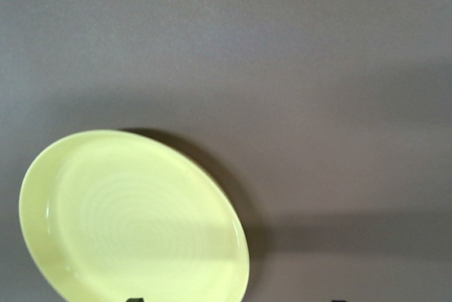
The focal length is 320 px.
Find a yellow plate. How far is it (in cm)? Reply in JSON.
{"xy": [125, 219], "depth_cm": 24.7}
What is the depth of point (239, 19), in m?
0.180
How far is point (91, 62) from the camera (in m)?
0.204
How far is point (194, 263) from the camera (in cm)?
25.1
